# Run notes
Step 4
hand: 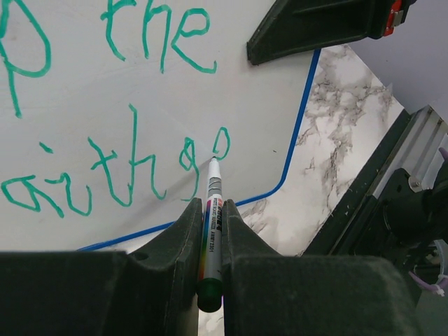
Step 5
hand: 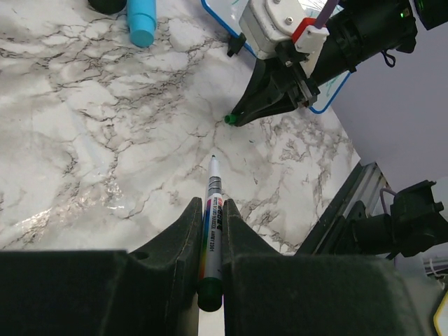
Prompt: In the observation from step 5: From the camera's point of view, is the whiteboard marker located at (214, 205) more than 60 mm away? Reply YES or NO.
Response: YES

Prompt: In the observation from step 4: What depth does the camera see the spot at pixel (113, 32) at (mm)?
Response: 135 mm.

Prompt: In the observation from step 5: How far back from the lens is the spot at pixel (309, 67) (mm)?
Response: About 252 mm.

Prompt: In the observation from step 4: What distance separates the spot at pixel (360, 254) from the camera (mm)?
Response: 339 mm, roughly.

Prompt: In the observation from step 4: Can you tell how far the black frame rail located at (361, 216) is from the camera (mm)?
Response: 371 mm from the camera.

